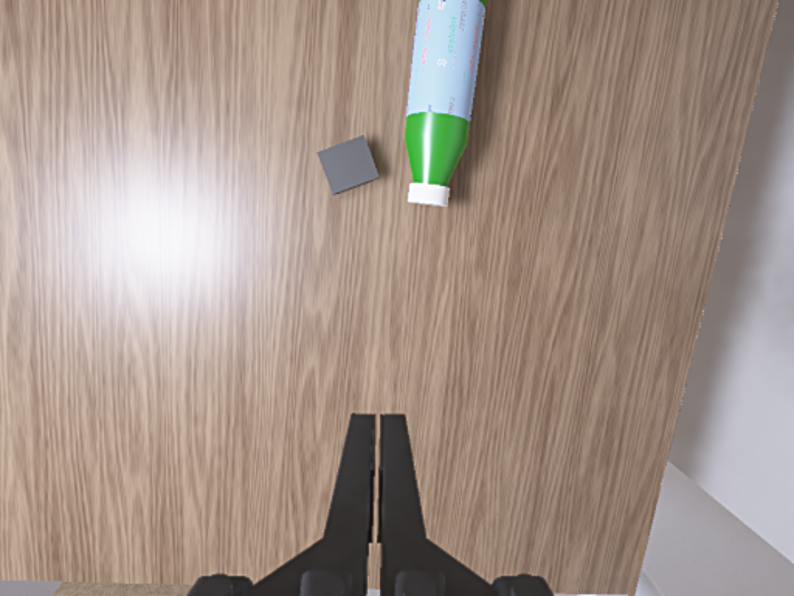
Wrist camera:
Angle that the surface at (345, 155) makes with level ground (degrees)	0
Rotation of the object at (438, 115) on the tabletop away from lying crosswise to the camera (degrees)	84
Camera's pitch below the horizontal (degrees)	78
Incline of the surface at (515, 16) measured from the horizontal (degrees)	0
